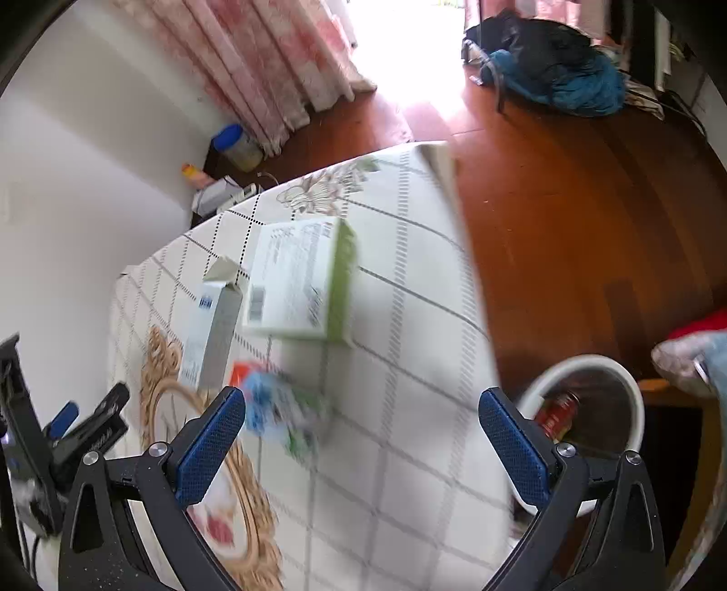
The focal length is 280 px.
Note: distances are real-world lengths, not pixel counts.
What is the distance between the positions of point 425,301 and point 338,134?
0.933 metres

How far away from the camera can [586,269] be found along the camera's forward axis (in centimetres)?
55.5

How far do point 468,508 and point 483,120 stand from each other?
104.0 centimetres

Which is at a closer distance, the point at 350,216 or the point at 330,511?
the point at 330,511

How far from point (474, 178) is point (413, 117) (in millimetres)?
359

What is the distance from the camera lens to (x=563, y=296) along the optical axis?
1.854ft

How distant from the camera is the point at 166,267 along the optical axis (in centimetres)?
32.9

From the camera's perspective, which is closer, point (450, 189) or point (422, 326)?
point (422, 326)

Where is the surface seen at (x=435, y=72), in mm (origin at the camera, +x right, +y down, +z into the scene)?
(320, -1017, 855)

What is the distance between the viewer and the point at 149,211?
0.689m

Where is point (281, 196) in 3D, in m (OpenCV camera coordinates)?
(-0.089, -0.126, 0.288)

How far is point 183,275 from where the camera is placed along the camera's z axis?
31.0 centimetres

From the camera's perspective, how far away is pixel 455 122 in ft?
2.512

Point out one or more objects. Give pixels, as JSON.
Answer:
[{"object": "doorway", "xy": [400, 41]}]

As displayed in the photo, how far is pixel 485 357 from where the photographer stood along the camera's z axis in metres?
0.201

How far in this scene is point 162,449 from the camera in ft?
0.201

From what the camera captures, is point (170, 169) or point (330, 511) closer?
point (330, 511)

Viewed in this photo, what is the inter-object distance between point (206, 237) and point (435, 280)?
11.09 inches
